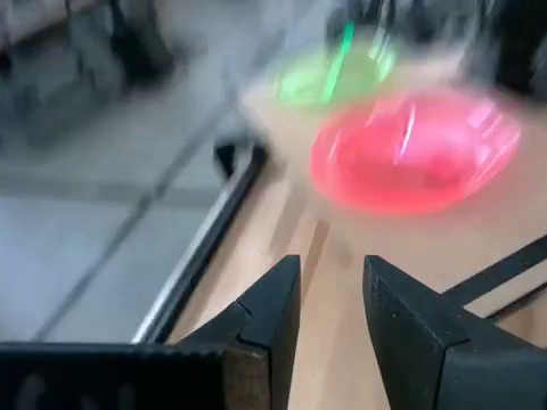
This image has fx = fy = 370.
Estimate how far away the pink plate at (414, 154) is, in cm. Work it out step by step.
Physical size: about 16.3 cm
Edge pixels: (311, 153), (513, 153)
Size in pixels = 513 - 311 = 202 px
Depth = focal length * physical size / size in pixels = 370 * 16.3 / 202 = 29.9 cm
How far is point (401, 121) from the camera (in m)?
0.335
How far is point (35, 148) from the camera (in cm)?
301.1
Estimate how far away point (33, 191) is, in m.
2.549
